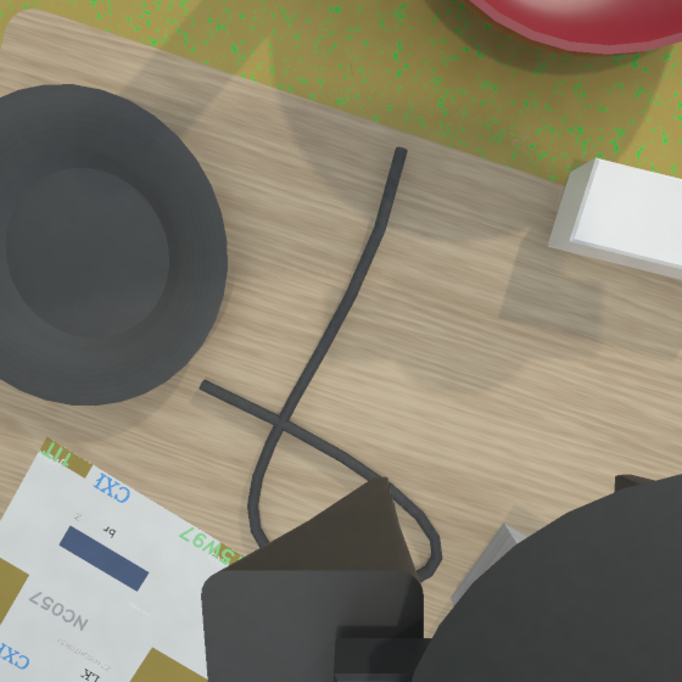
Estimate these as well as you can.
Q: How far apart are the block at (621,217) and the plate at (101,247) in real space, point to point? A rough figure will do.
A: 24 centimetres
Q: How far does the plate at (101,247) lie from the point of view of this shot? A rough figure will do.
A: 19 centimetres
Q: Give me the range from the camera to point (575,402). A rough figure will do.
A: 20 centimetres
Q: Tell me the distance from the camera to the block at (621,217). A rough figure will do.
A: 16 centimetres
Q: Camera distance of point (175,273)? A rough figure will do.
A: 19 centimetres
Q: how far is it point (32,7) to point (575,402)
A rough figure will do.
A: 33 centimetres
Q: Could you estimate how far point (157,79) is from the camera? A rough figure will do.
A: 18 centimetres
